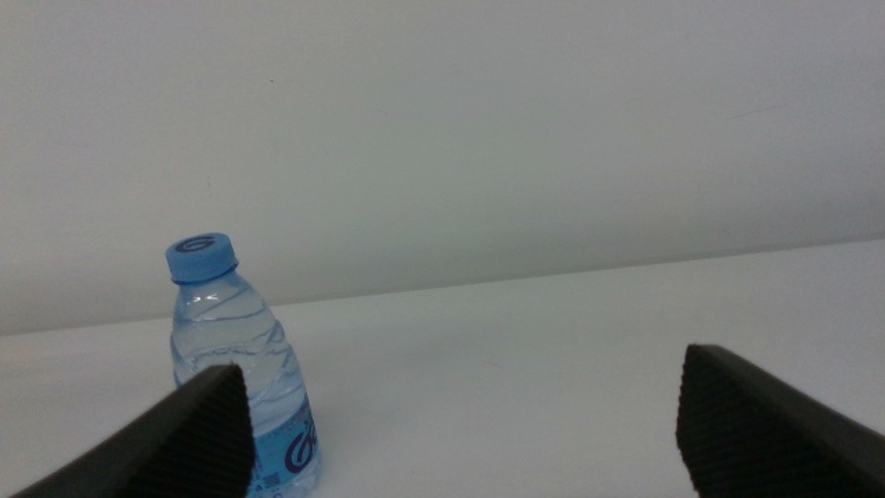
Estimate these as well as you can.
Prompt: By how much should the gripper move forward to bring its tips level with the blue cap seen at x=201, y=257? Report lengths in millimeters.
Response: About 201 millimeters.

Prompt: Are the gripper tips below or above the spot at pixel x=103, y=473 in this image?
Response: The gripper tips appear above the spot at pixel x=103, y=473 in the image.

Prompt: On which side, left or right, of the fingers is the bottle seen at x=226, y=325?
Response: Easy: left.

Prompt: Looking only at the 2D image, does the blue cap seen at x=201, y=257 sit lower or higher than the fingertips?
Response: The blue cap seen at x=201, y=257 is higher in the 2D image.

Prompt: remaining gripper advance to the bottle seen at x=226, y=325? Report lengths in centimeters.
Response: Approximately 18.9 centimeters.

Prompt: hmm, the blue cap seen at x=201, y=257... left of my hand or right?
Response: From what I can see, left.

